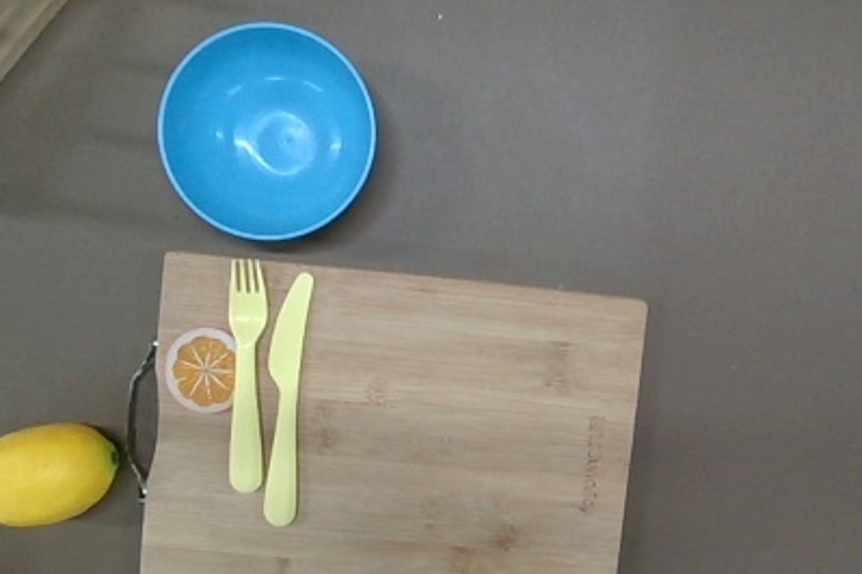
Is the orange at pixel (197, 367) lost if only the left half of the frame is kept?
no
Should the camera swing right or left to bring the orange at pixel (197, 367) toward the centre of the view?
left
